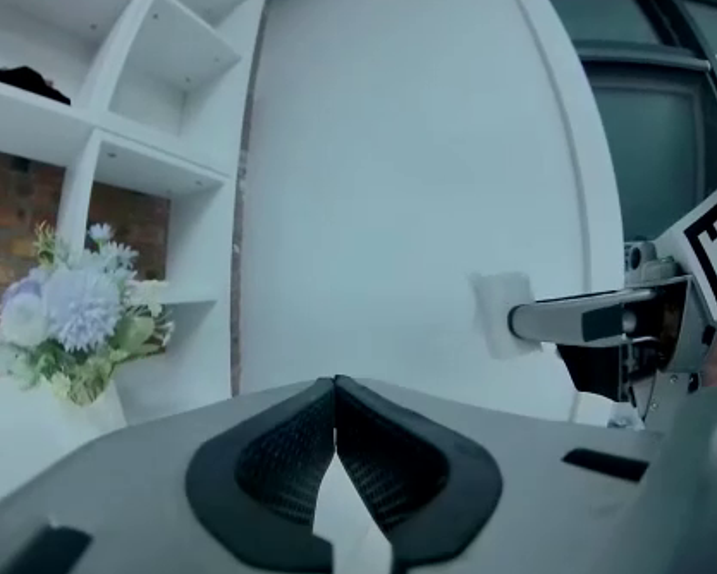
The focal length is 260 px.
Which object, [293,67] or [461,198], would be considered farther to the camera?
[293,67]

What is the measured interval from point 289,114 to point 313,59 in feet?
0.807

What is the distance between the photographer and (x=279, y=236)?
2.627 feet

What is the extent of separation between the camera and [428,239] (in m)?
0.643

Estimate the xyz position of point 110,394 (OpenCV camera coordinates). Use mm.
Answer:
(-228, 113, 177)

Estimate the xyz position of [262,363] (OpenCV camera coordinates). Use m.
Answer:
(-0.320, 0.267, 0.840)

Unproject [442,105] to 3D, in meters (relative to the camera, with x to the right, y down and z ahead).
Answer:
(0.246, -0.486, 0.602)

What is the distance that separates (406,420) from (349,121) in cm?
82.8

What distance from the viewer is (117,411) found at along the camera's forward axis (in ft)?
0.595

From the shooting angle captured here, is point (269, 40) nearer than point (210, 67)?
No

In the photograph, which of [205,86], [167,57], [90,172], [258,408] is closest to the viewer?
[258,408]

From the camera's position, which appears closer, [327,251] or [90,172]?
[90,172]

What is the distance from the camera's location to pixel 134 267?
0.512m

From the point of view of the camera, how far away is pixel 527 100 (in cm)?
52.5

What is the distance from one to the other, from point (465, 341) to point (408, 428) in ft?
1.993

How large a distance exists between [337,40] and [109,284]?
1058 mm

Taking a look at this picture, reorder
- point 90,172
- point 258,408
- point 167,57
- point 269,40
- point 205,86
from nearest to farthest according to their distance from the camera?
point 258,408 < point 90,172 < point 167,57 < point 205,86 < point 269,40

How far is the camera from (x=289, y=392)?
97mm

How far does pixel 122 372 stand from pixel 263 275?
0.500m

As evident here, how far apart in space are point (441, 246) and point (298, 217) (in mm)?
432

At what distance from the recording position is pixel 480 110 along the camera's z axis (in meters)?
0.570

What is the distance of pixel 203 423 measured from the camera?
0.069 meters

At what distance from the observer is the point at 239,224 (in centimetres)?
84.9
